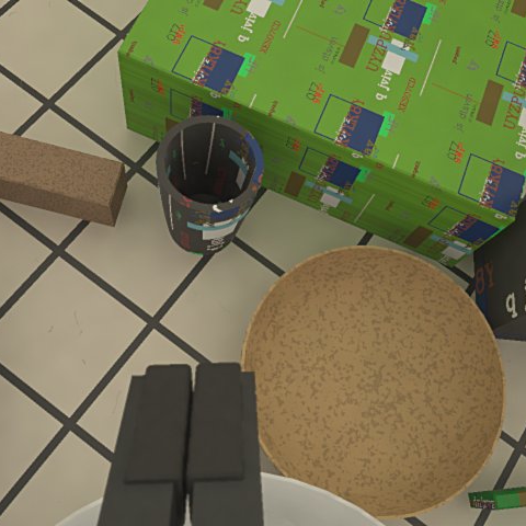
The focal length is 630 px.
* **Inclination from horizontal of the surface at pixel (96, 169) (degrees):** 0
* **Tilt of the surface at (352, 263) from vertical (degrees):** 22
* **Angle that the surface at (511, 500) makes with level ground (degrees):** 0
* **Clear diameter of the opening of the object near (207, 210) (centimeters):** 4
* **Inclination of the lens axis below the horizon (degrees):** 69
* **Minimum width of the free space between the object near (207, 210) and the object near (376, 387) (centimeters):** 3
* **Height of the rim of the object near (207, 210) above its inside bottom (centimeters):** 6
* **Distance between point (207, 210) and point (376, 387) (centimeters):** 12
